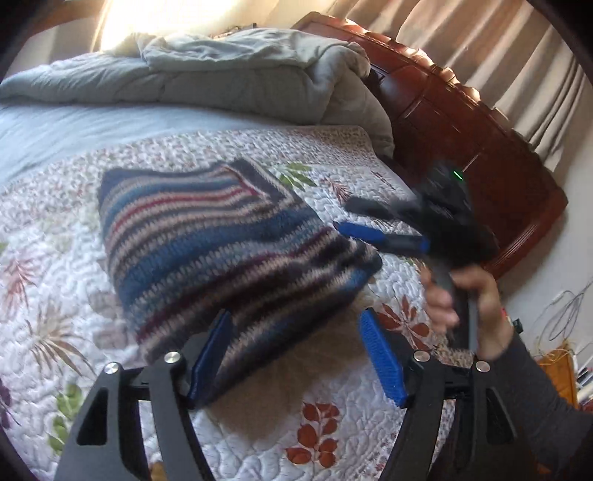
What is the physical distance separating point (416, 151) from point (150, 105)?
3.181 feet

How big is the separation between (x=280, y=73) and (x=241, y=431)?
2.494ft

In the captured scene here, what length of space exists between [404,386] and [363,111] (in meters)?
0.822

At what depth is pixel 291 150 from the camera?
494 millimetres

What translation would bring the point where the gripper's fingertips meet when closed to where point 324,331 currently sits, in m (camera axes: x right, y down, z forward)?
(0.034, 0.063, 0.136)

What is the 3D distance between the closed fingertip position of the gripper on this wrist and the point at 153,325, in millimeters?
112

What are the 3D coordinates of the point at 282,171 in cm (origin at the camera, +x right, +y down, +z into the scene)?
(-2.7, -15.7, 42.6)

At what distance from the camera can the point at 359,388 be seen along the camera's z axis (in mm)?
235

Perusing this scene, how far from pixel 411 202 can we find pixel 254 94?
561 millimetres

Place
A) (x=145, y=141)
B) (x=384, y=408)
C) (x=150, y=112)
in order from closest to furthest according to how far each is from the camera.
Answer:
(x=384, y=408) → (x=145, y=141) → (x=150, y=112)

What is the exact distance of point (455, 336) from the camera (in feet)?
0.577

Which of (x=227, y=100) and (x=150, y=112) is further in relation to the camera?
(x=227, y=100)

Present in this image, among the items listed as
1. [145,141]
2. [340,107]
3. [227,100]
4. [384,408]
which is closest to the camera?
[384,408]

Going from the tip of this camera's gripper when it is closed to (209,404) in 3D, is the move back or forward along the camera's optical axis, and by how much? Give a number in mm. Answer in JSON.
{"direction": "forward", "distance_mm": 33}

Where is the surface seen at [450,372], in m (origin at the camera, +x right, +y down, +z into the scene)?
(0.065, 0.051, 0.070)

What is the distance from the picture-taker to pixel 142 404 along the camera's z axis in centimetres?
13.2

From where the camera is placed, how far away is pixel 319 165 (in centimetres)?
51.1

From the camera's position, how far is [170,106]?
449 millimetres

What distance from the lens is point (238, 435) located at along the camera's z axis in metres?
0.155

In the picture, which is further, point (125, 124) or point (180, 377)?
point (125, 124)

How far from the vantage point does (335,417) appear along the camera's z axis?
0.202m

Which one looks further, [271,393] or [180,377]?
[271,393]

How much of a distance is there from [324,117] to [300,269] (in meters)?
0.593

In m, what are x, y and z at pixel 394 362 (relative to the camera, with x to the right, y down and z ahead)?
(0.041, 0.047, 0.081)

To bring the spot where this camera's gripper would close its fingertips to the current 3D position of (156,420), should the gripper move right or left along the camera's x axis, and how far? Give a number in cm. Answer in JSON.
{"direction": "left", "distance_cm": 4.2}

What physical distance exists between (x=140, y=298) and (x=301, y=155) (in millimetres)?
461

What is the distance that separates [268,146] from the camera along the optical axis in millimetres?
464
